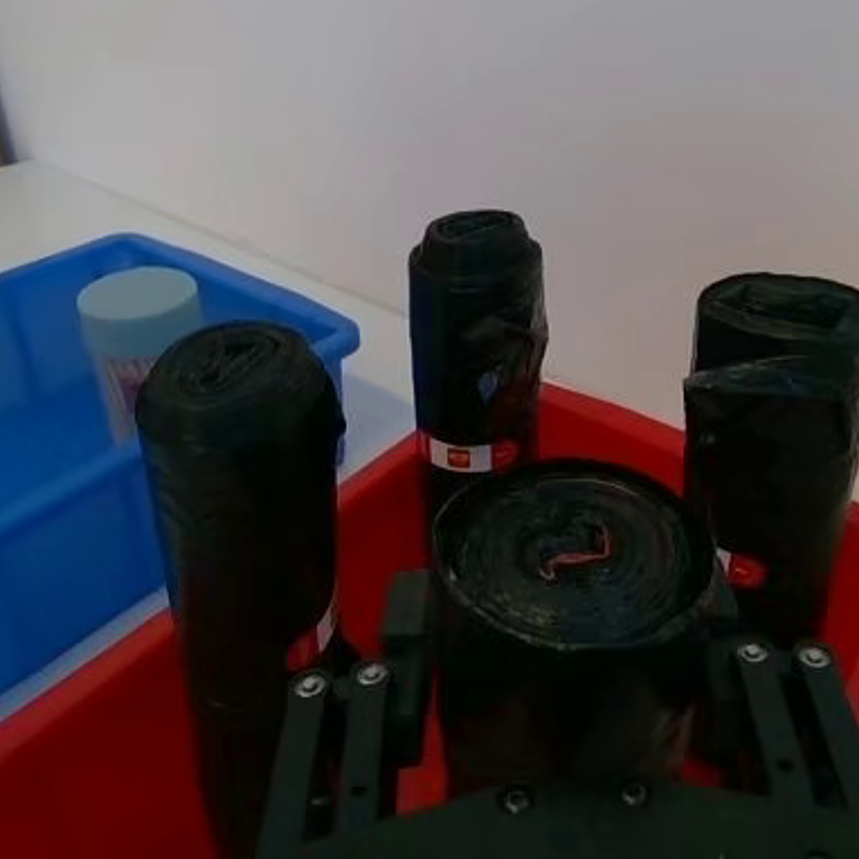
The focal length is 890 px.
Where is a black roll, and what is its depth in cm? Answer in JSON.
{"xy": [781, 381], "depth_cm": 21.1}
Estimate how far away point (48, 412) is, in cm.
44.2
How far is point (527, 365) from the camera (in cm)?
27.1
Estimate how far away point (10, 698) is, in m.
0.302
